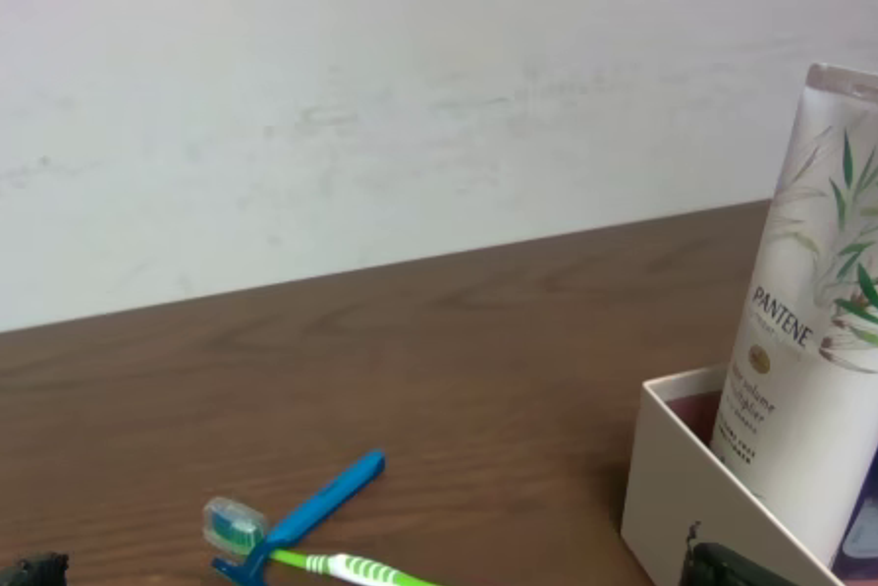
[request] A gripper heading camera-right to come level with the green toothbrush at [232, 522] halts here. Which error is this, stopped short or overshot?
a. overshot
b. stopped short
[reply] a
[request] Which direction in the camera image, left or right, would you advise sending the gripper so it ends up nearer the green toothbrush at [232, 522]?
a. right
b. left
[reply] b
